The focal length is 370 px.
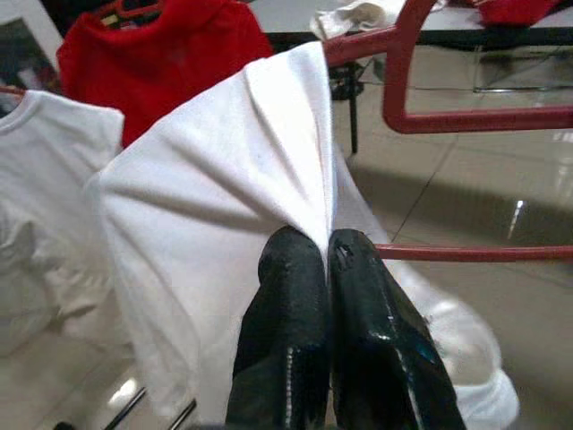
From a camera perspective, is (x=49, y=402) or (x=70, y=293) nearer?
(x=70, y=293)

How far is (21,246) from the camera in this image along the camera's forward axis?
0.457m

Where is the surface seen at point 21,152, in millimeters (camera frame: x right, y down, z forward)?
(-377, -91, 501)

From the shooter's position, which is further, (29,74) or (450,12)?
(29,74)

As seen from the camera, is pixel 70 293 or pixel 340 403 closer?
pixel 340 403

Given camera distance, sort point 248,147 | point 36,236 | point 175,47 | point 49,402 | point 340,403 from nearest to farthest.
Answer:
point 340,403 < point 248,147 < point 36,236 < point 175,47 < point 49,402

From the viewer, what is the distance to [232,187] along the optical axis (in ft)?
0.385

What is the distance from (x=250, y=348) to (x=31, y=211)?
0.624 metres

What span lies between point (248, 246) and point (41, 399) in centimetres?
115.9

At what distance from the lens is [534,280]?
972 millimetres

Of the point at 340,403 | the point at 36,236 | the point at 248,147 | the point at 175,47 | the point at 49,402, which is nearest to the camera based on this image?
the point at 340,403

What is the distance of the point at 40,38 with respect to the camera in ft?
3.216

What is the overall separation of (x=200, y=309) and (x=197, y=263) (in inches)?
0.66

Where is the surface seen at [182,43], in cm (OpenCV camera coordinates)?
(-19.0, -30.1, 62.4)

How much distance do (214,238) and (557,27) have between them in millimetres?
548

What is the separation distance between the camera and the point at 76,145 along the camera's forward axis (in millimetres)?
502

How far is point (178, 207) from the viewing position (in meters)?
0.133

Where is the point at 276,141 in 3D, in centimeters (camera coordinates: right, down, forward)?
(-0.5, -2.3, 11.0)

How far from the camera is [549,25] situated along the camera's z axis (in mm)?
466

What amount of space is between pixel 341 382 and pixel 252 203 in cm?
6.0

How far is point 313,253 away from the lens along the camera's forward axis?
0.077m

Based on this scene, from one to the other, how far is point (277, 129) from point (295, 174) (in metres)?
0.018

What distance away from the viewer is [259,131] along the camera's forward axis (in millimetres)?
115
